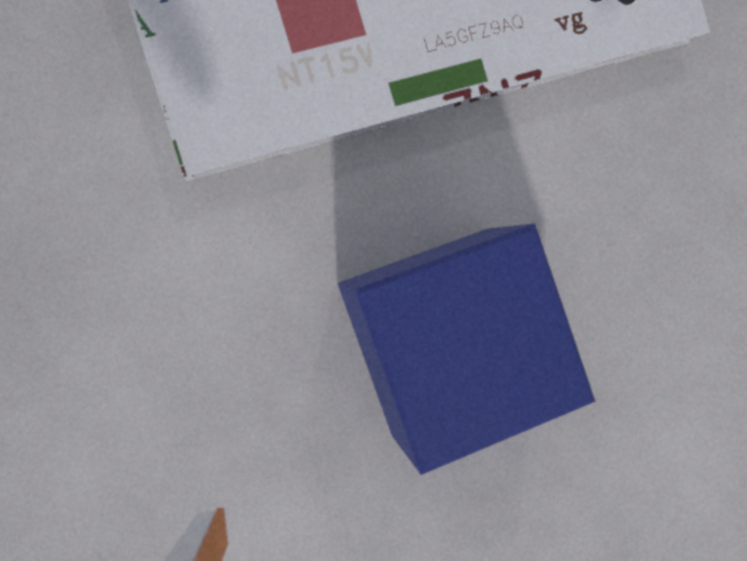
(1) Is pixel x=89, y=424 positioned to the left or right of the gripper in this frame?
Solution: Left.
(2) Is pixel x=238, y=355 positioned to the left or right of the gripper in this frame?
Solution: Left.
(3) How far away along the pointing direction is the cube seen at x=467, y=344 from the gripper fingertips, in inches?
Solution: 2.6 in.
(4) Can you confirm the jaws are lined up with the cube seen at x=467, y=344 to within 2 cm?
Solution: Yes.
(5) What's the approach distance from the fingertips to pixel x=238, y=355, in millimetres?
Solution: 95 mm.
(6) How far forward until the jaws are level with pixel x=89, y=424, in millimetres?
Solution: 80 mm.
